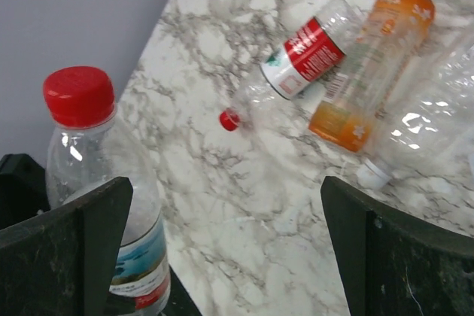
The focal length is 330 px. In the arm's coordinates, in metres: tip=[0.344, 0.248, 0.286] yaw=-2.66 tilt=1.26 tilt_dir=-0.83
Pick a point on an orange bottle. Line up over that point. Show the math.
Orange bottle: pixel (399, 19)
Spot straight below the gripper: (388, 213)
Gap right in the picture ~ 0.054 m
Gap up in the picture ~ 0.183 m
Picture right, in the arm's axes = (cos(yaw), sin(yaw)) = (cos(-2.66), sin(-2.66)) = (-0.886, -0.463)
Picture up, in the arm's axes = (-sin(yaw), cos(yaw)) = (0.463, -0.886)
Move = gap right * picture right + gap up * picture up = 0.054 * (-0.886, -0.463) + 0.183 * (0.463, -0.886) = (0.037, -0.187) m
Goal = tip + move = (0.344, 0.248) + (0.037, -0.187) = (0.381, 0.061) m
Length of the move = sqrt(0.037**2 + (-0.187)**2) = 0.191 m
Lined up before moving (within 0.02 m)? 0.191 >= 0.02, so no
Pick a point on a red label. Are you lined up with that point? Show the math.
Red label: pixel (315, 54)
Spot straight below the gripper: (388, 213)
Gap right in the picture ~ -0.041 m
Gap up in the picture ~ 0.184 m
Picture right, in the arm's axes = (cos(yaw), sin(yaw)) = (cos(-2.66), sin(-2.66)) = (-0.886, -0.463)
Picture up, in the arm's axes = (-sin(yaw), cos(yaw)) = (0.463, -0.886)
Move = gap right * picture right + gap up * picture up = -0.041 * (-0.886, -0.463) + 0.184 * (0.463, -0.886) = (0.122, -0.144) m
Goal = tip + move = (0.344, 0.248) + (0.122, -0.144) = (0.466, 0.104) m
Length of the move = sqrt(0.122**2 + (-0.144)**2) = 0.189 m
Lined up (within 0.02 m)? 0.189 >= 0.02, so no
